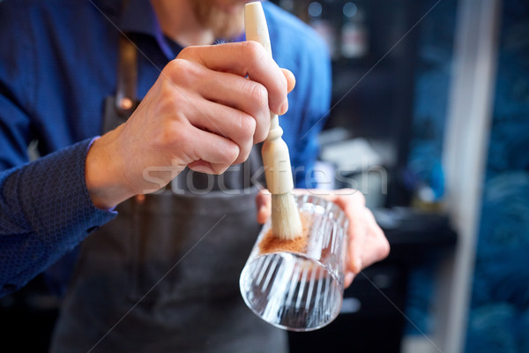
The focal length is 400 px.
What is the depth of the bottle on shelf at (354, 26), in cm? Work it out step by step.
Edges: (353, 2), (353, 58)
True size ≈ 19.0 cm
Apparent size = 58 - 2 = 56 px
Depth = focal length * true size / apparent size = 400 * 19.0 / 56 = 135.7 cm
